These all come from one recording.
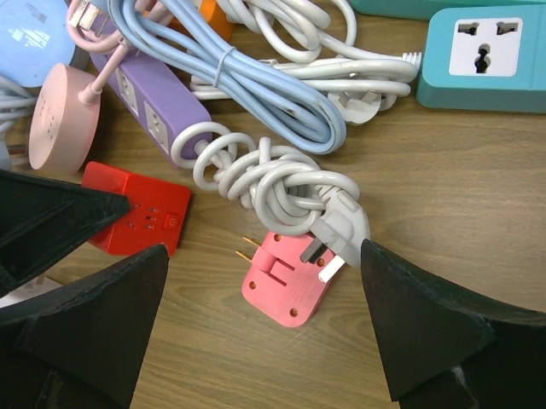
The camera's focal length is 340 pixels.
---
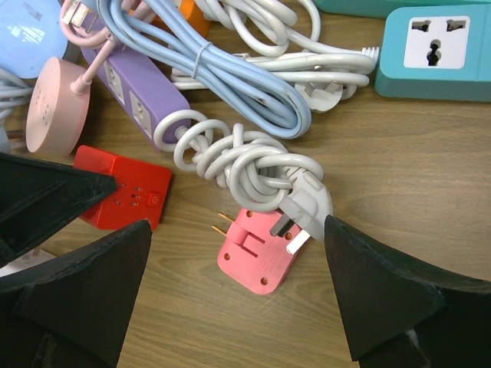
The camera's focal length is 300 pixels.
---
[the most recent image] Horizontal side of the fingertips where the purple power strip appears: left
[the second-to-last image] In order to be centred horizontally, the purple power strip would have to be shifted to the right.
